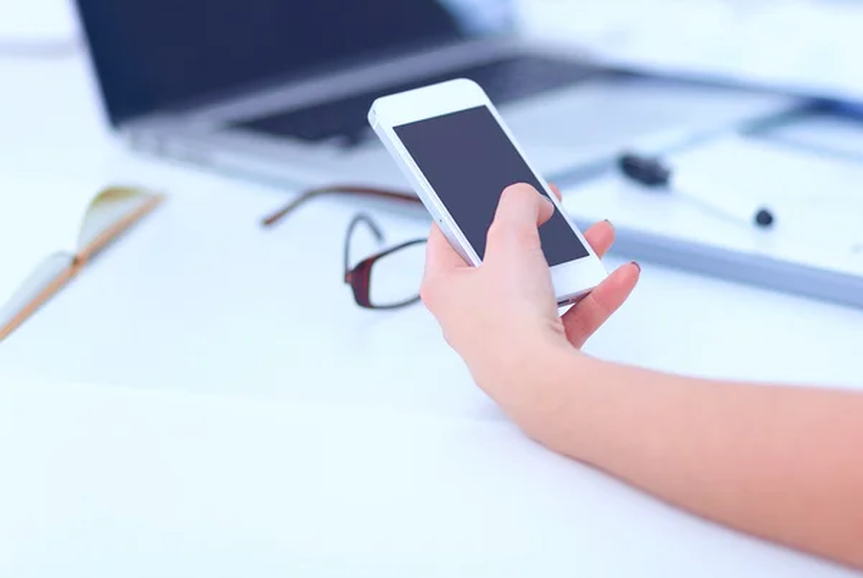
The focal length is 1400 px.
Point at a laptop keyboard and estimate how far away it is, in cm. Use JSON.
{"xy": [355, 107], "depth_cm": 102.5}
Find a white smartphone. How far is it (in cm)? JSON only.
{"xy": [475, 174], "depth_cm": 70.2}
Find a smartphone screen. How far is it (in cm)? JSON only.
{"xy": [479, 176], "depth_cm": 70.3}
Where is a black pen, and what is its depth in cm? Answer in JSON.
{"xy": [693, 190], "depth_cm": 82.5}
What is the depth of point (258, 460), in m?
0.634
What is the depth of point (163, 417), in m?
0.663
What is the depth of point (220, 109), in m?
1.041
